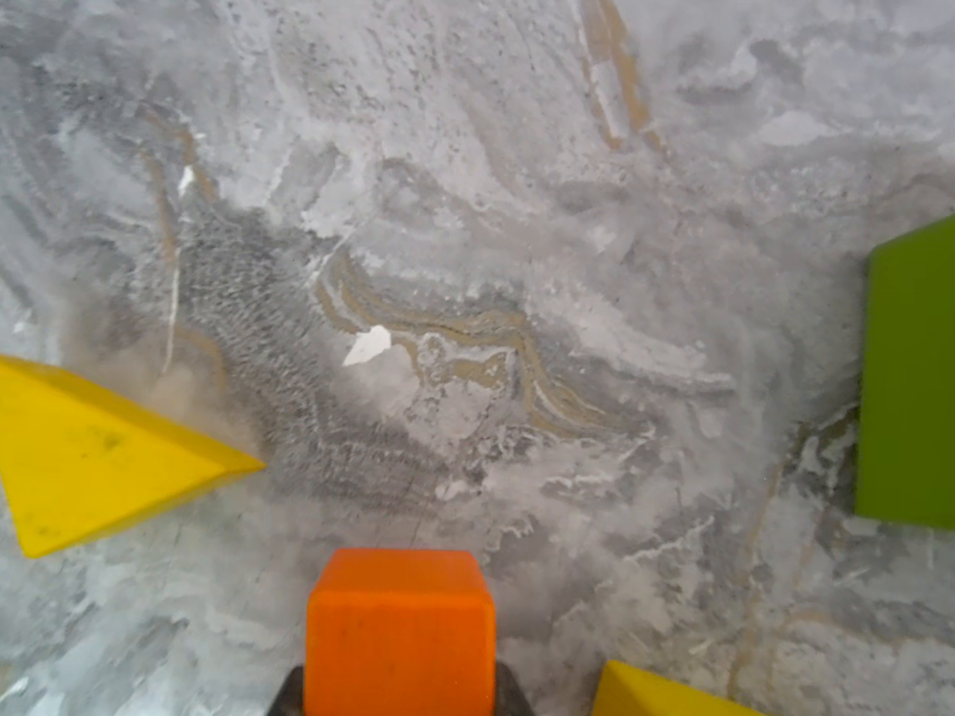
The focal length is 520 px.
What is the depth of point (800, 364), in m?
0.125
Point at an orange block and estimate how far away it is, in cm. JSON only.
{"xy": [397, 672], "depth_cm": 7.4}
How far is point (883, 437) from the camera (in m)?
0.115
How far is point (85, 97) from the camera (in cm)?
13.6
